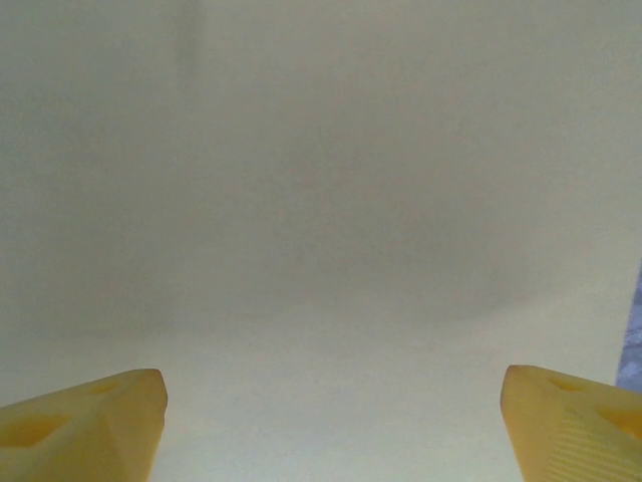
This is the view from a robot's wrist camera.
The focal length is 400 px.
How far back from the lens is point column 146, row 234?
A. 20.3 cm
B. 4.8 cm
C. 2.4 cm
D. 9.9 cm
D

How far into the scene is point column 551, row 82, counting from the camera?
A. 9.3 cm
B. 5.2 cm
A

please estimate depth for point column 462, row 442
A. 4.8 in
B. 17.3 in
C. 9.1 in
A

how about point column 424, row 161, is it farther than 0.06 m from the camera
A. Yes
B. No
A

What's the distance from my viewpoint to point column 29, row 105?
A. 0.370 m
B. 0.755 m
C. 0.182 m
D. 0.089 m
D

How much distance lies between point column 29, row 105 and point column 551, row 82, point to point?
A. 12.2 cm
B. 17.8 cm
A

